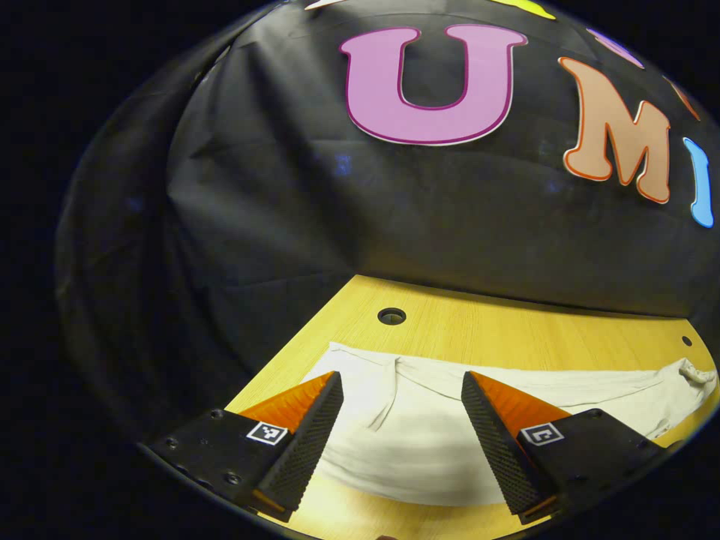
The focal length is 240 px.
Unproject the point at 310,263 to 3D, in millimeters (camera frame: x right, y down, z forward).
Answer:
(-146, -21, 689)

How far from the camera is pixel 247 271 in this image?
26.31 inches

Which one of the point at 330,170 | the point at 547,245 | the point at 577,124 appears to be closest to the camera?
the point at 577,124

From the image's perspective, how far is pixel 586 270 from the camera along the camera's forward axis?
1.207 feet

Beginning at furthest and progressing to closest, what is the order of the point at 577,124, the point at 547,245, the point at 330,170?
1. the point at 330,170
2. the point at 547,245
3. the point at 577,124

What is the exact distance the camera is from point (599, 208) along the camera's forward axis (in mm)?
273

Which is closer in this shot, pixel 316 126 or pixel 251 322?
pixel 316 126

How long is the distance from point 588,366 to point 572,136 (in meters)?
0.53

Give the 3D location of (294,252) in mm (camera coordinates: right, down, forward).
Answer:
(-191, -57, 673)

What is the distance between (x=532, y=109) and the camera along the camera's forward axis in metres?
0.23

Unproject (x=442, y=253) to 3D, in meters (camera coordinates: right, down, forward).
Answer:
(0.196, -0.045, 0.545)

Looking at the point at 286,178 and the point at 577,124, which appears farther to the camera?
the point at 286,178

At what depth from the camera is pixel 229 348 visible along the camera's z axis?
690 mm

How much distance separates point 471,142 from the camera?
34.6cm

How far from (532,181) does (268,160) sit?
620mm

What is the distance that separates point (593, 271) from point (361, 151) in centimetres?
62.7

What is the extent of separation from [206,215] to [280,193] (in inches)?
9.20

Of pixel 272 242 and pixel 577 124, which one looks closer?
pixel 577 124

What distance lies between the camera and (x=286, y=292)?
2.334ft

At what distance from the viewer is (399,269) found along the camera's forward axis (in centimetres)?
63.1

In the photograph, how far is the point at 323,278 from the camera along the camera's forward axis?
70.9 cm

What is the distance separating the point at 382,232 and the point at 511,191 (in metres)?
0.32

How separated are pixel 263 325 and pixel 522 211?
2.601ft
